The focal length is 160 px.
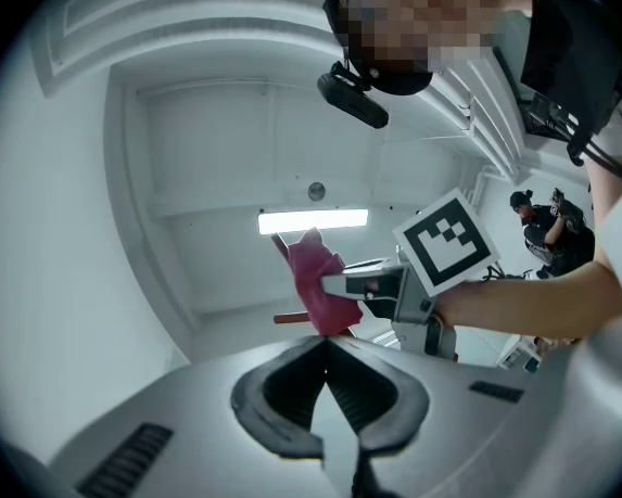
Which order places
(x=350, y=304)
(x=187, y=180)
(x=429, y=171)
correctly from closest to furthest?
(x=350, y=304), (x=187, y=180), (x=429, y=171)

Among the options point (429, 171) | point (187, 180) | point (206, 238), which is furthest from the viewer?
point (429, 171)

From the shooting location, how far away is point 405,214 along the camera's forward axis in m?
2.399

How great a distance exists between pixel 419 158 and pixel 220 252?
2.953m

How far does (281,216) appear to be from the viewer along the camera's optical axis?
1.270m

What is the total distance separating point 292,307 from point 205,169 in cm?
201.3

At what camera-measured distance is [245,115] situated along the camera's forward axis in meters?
1.190

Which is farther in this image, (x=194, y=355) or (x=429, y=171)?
(x=429, y=171)

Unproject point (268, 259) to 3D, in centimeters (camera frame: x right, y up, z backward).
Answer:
(-52.1, -13.1, -197.9)

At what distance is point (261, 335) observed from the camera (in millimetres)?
1927

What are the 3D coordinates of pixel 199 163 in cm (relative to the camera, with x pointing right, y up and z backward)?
(-98.7, 76.5, -122.1)

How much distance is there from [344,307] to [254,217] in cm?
167.3

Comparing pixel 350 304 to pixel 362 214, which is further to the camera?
pixel 362 214

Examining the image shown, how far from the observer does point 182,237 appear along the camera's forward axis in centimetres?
149.4

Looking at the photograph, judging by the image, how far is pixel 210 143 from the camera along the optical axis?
1.185 m

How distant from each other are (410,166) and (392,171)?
0.389 metres

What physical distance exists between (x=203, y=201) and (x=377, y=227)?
2.169 m

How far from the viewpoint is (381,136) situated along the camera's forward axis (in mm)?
1683

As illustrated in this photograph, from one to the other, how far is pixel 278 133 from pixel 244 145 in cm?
32.7

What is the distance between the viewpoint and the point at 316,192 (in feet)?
4.610

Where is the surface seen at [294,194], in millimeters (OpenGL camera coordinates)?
(-172, 569, -1674)

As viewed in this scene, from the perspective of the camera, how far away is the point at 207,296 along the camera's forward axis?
191.0 centimetres

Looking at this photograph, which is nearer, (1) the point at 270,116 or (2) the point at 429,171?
(1) the point at 270,116
